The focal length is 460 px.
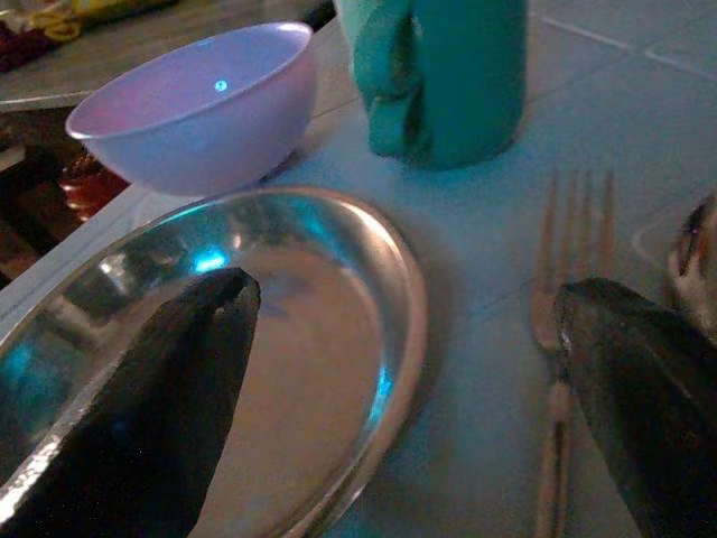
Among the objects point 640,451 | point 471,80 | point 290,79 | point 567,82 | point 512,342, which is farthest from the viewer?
point 567,82

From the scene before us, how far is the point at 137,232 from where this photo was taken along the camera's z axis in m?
0.192

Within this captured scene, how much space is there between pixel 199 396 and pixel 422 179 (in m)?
0.167

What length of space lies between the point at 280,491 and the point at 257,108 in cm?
15.3

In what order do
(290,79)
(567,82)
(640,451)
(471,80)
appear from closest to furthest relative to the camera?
(640,451) < (471,80) < (290,79) < (567,82)

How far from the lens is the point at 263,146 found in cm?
21.8

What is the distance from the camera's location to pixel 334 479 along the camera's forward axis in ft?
0.390

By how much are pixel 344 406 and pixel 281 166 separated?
0.532 feet

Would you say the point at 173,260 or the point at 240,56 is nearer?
the point at 173,260

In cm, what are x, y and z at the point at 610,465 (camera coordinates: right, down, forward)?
(4.4, 3.6, 8.0)

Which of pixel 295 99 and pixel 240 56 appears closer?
pixel 295 99

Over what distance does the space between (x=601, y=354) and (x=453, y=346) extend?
65 millimetres

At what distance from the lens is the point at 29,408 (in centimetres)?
15.7

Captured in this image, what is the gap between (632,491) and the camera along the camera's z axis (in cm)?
7.4

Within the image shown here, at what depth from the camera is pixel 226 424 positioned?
0.266 feet

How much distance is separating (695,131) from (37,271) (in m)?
0.343

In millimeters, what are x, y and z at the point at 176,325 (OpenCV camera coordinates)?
(-29, 10, 72)

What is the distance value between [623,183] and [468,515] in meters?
0.141

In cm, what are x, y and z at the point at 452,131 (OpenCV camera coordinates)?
(3.7, -5.3, 18.4)

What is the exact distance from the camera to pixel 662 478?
0.067 m

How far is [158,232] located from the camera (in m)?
0.192

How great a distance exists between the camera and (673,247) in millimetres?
148

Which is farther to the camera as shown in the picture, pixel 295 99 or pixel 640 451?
pixel 295 99
